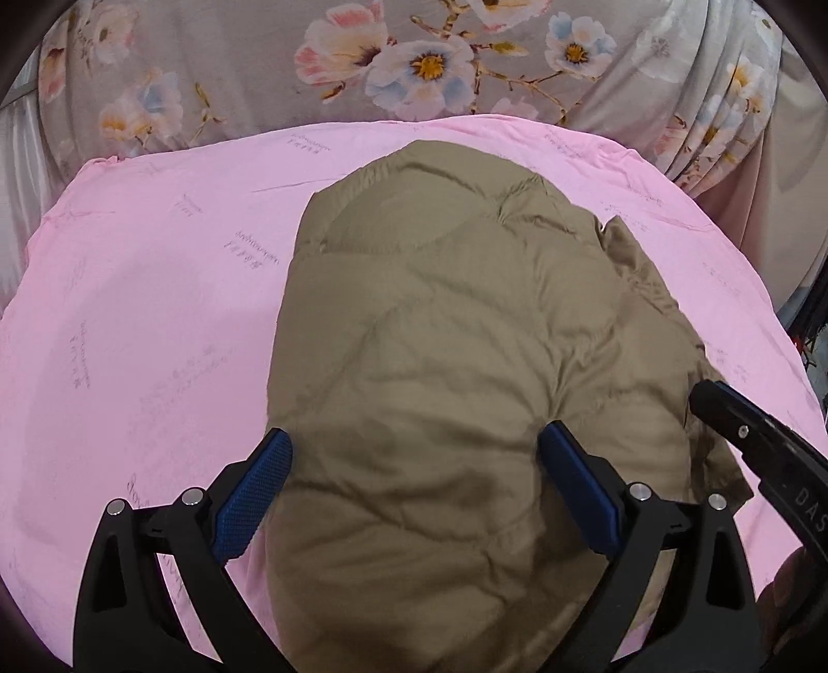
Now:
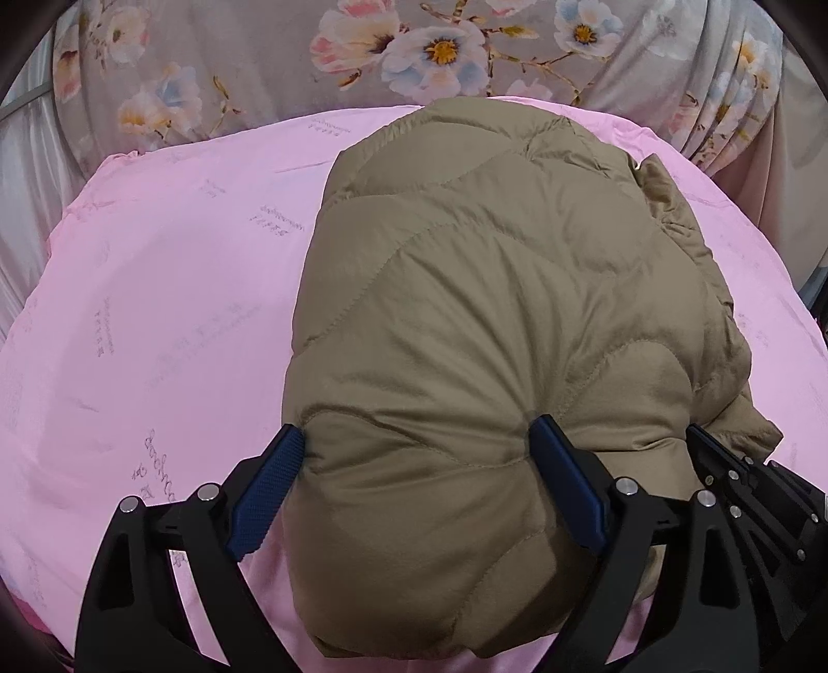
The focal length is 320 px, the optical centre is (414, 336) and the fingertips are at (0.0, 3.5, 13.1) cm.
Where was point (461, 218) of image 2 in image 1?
[438, 289]
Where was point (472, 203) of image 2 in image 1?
[448, 271]
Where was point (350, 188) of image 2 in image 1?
[323, 240]
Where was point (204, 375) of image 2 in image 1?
[182, 424]
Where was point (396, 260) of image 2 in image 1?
[373, 336]
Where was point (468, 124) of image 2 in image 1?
[444, 176]
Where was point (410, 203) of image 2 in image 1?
[386, 268]
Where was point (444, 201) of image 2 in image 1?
[420, 268]
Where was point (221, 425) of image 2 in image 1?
[201, 478]
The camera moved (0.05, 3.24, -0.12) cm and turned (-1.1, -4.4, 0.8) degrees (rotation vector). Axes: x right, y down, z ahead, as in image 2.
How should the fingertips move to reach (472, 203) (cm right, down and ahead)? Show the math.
In image 1: (448, 271)
Lens distortion: too large to triangulate
Estimated depth ≈ 13.7 cm
Right of the camera ≈ 2.7 cm
Down from the camera ≈ -6.1 cm
Offset = (right, down, depth) − fingertips = (2.7, -6.1, 13.7) − (0.0, 3.5, 13.1) = (2.7, -9.6, 0.6) cm
If I closed now, would that point be between the fingertips? no
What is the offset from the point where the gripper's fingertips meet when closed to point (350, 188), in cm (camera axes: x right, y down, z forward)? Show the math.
In image 1: (323, 240)
Lens distortion: too large to triangulate
Estimated depth ≈ 18.1 cm
Right of the camera ≈ -4.0 cm
Down from the camera ≈ -9.2 cm
Offset = (right, down, depth) − fingertips = (-4.0, -9.2, 18.1) − (0.0, 3.5, 13.1) = (-4.0, -12.7, 5.0) cm
If I closed now, would that point be between the fingertips? no
